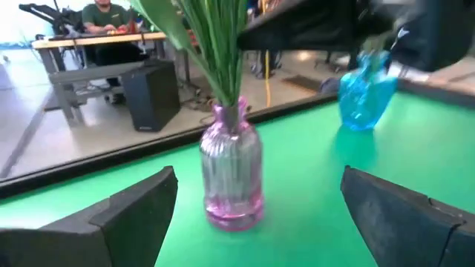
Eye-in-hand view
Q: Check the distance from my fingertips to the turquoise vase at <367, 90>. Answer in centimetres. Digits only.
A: 34.3
